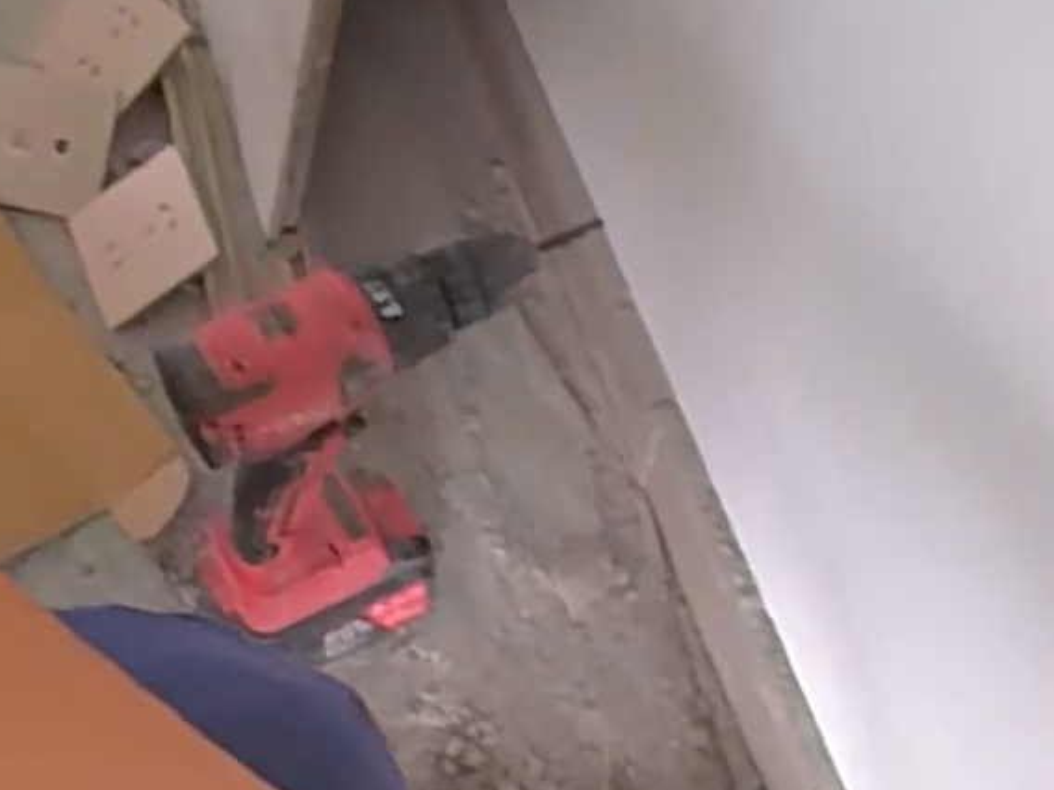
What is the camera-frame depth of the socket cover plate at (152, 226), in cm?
84.3
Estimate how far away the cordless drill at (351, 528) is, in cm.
66.5
